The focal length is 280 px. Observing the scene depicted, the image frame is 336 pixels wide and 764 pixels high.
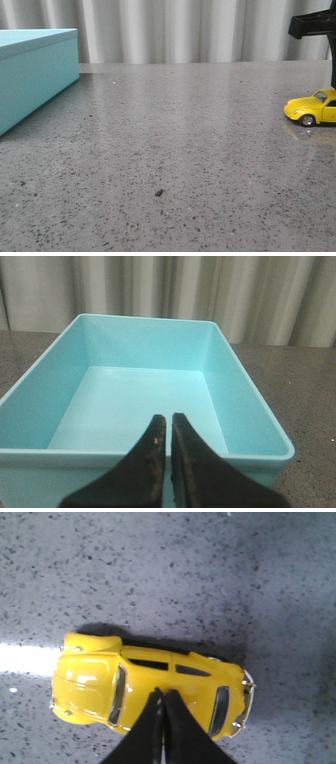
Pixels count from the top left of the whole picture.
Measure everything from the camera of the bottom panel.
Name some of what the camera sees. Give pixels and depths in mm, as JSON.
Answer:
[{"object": "beetle", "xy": [96, 687], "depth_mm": 130}]

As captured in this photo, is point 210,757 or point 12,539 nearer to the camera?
point 210,757

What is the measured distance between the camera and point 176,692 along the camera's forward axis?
112mm

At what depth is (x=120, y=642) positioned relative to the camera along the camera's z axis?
14.3 centimetres

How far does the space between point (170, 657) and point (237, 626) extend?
52mm

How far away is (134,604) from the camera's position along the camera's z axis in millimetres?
160

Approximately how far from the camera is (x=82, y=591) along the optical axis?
0.157m

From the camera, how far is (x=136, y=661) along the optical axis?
134 mm

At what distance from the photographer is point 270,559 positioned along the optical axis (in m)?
0.163

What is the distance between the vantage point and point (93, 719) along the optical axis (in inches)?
5.19

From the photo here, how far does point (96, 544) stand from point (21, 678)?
8.7cm

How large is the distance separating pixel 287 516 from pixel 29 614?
15.6cm

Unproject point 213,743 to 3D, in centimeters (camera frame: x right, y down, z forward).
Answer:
(1.2, 2.9, 7.6)

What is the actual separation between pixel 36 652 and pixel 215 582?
0.362 ft

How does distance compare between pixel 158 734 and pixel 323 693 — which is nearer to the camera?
pixel 158 734

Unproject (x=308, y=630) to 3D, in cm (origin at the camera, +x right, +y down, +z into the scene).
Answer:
(8.4, -0.5, 16.9)

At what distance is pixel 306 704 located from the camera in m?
0.175

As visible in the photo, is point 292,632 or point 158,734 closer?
point 158,734
